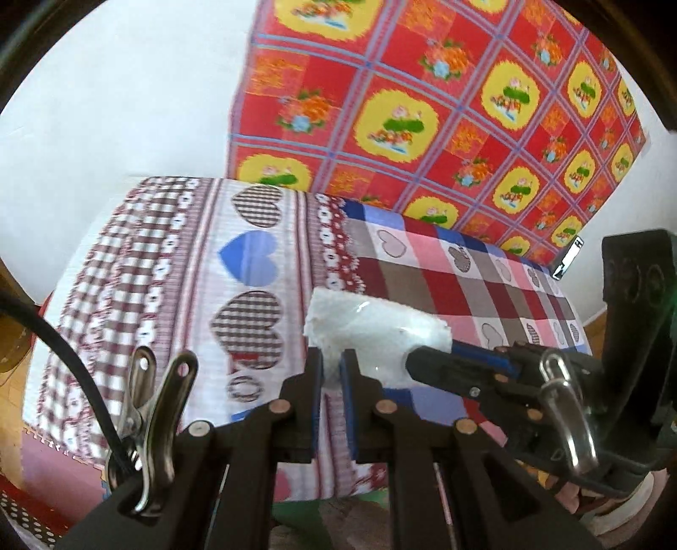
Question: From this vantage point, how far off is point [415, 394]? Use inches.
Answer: 10.2 inches.

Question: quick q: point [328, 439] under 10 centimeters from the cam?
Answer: Nope.

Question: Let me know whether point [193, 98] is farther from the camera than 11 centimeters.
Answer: Yep.

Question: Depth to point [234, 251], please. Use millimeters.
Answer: 296 millimeters.

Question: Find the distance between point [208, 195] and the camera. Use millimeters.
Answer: 326 millimeters.

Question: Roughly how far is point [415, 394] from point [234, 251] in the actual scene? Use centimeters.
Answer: 26.7 centimeters.

